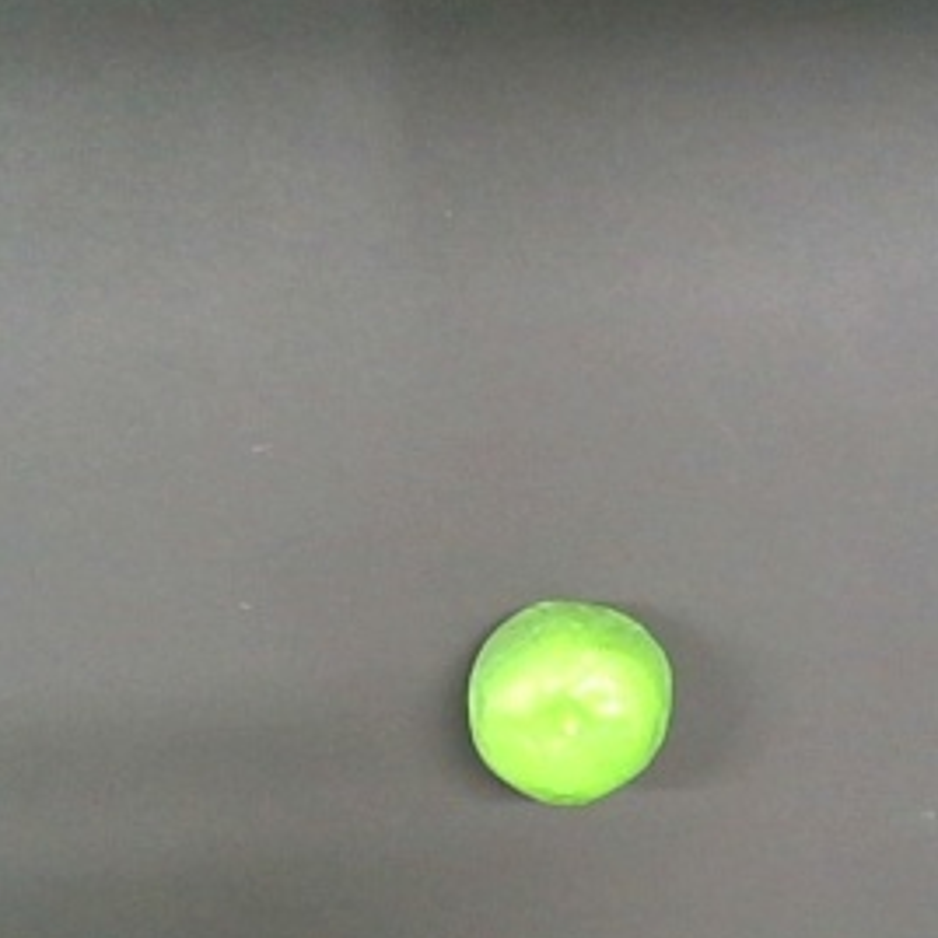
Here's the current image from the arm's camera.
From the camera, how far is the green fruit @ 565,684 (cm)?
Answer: ~47.9 cm
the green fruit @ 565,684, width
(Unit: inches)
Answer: ~2.9 in
